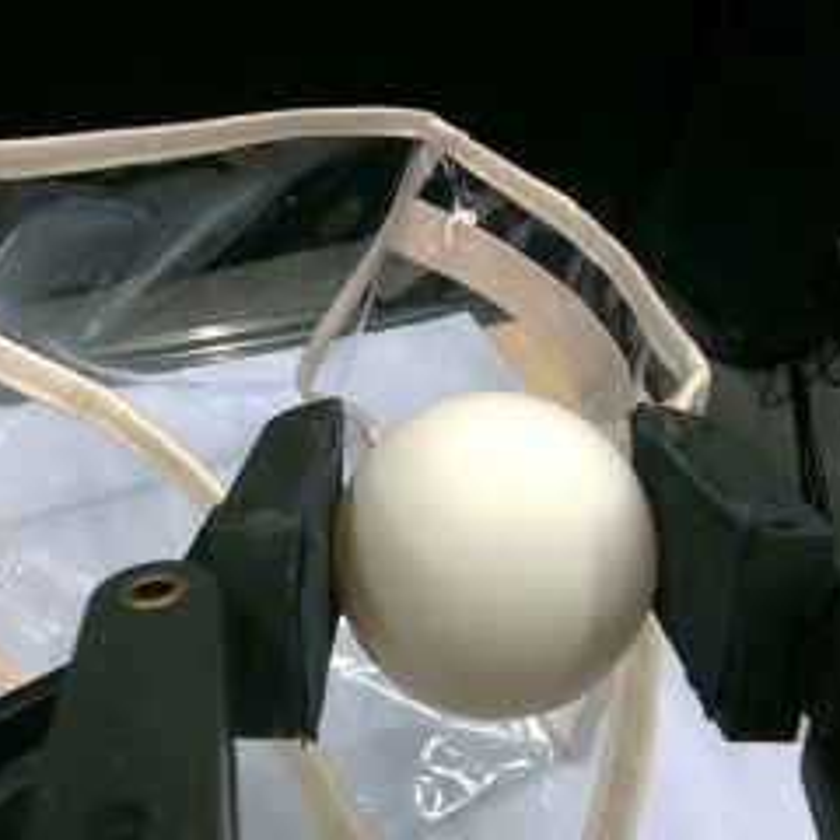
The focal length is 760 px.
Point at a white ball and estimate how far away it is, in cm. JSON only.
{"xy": [495, 568], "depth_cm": 8.3}
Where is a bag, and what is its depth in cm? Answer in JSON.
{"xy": [43, 309], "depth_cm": 26.9}
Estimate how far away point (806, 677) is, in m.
0.072
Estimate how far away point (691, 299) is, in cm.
160.1
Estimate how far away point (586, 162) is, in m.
1.350
